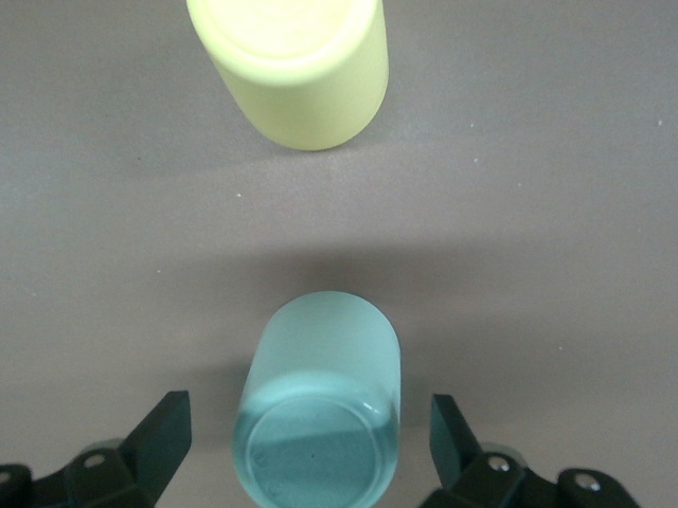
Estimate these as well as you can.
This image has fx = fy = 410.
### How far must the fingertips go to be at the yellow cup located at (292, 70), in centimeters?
12.2

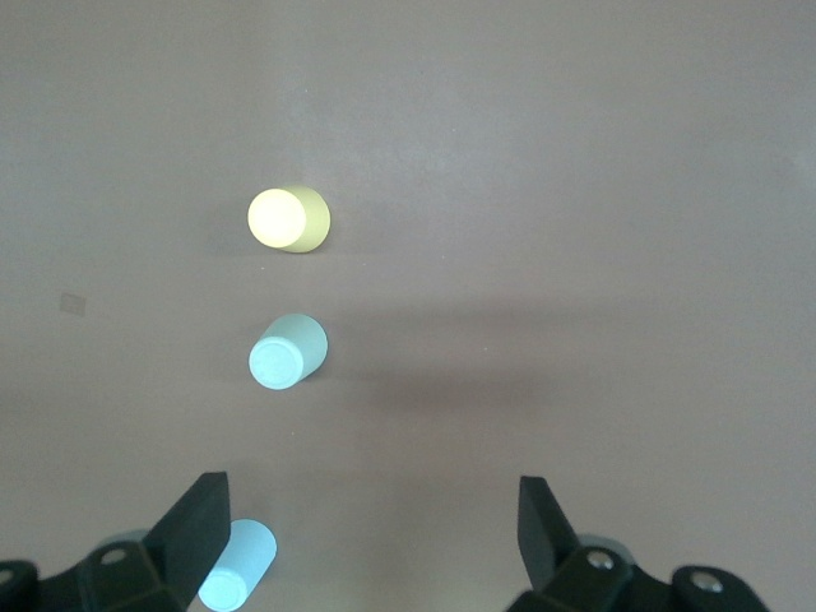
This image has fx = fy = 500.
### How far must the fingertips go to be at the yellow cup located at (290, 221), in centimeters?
36.5

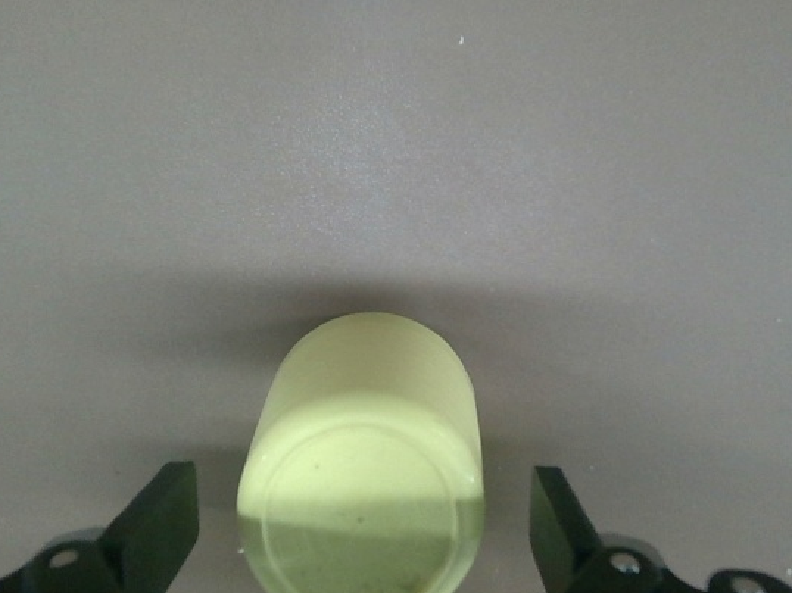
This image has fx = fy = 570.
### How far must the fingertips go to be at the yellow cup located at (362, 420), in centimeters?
4.7

